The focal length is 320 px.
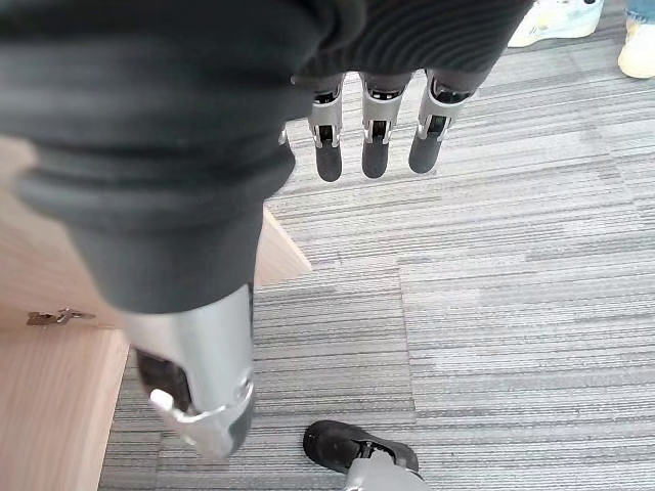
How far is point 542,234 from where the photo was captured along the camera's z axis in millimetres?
549

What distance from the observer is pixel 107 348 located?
0.53 meters

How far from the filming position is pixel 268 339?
22.11 inches

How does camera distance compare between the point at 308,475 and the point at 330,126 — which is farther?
the point at 308,475

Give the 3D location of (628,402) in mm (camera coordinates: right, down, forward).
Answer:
(446, 199, 448)

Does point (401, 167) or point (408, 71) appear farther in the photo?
point (401, 167)

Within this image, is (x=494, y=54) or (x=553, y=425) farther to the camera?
(x=553, y=425)

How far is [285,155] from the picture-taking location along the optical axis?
61mm

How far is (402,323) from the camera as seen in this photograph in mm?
535

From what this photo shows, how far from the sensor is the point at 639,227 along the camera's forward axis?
1.721ft

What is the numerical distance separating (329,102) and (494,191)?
56.2 centimetres

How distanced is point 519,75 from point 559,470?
0.72m

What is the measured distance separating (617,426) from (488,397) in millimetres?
169

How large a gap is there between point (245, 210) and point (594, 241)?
0.67 m

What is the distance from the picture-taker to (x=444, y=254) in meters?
0.57

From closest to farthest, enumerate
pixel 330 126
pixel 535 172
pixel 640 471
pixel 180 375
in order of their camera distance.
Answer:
1. pixel 180 375
2. pixel 330 126
3. pixel 640 471
4. pixel 535 172

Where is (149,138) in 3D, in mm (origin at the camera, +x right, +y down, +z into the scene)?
(-22, -17, 45)

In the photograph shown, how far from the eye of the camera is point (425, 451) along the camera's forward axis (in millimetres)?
470

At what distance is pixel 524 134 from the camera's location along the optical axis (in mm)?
625

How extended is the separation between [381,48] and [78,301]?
1.575 ft

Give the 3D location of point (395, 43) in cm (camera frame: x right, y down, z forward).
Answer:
(1.9, -5.0, 7.5)

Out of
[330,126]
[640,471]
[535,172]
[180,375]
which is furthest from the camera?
[535,172]

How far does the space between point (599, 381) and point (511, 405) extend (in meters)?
0.13
